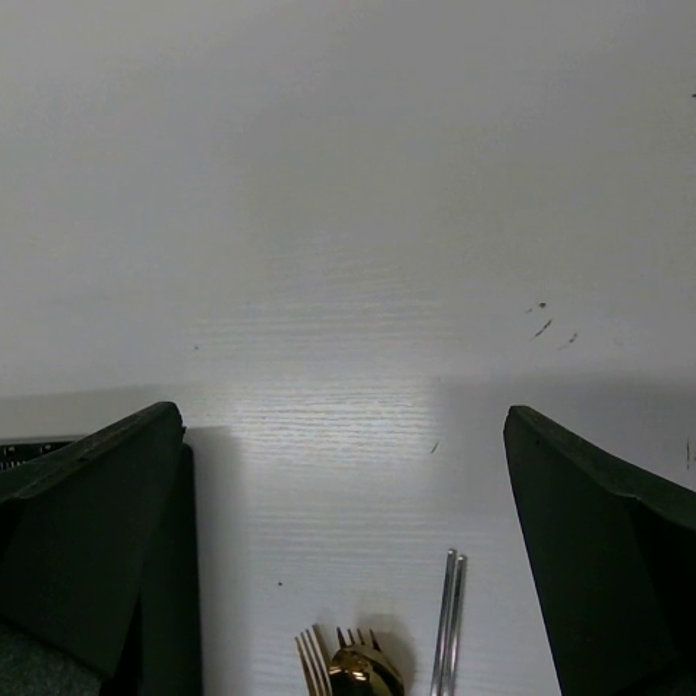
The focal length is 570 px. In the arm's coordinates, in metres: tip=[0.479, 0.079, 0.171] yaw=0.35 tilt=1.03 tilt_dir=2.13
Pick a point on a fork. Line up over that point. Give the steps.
Fork: at (309, 644)
Going straight down, the gripper lands at: (452, 415)
Offset right in the image ≈ -0.080 m
Offset up in the image ≈ -0.122 m
Image right, in the arm's axes = (cos(yaw), sin(yaw)) = (cos(0.35), sin(0.35)) = (0.939, 0.343)
Image up, in the arm's axes = (-sin(yaw), cos(yaw)) = (-0.343, 0.939)
Move = offset right × image right + offset up × image up = -0.080 × (0.939, 0.343) + (-0.122) × (-0.343, 0.939) = (-0.033, -0.142) m
Goal = tip + move = (0.479, 0.079) + (-0.033, -0.142) = (0.446, -0.063) m
Distance to move = √((-0.033)² + (-0.142)²) = 0.146 m
Lined up already (within 0.02 m)? 0.146 ≥ 0.02, so no
